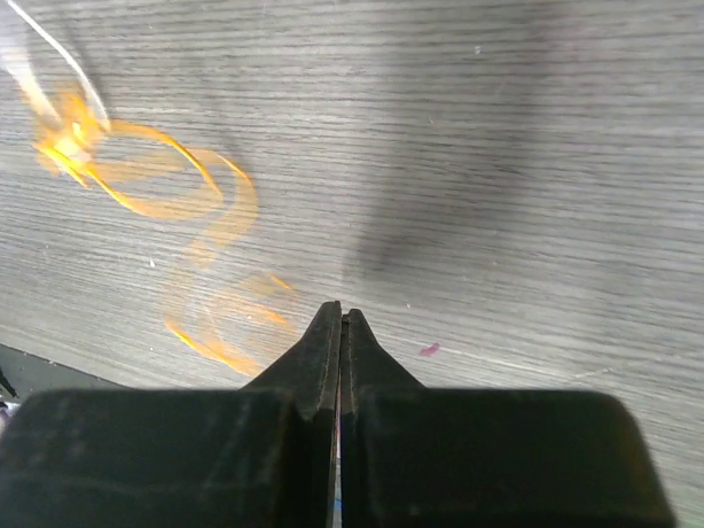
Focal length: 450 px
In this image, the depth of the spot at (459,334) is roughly 15 cm.
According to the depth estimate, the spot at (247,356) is 22 cm from the camera.
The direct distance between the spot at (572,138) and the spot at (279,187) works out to 8 cm.
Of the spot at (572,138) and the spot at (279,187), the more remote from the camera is the spot at (279,187).
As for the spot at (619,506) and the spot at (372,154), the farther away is the spot at (372,154).
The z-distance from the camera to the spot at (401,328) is 16 cm.
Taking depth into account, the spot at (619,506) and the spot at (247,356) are 20 cm apart.
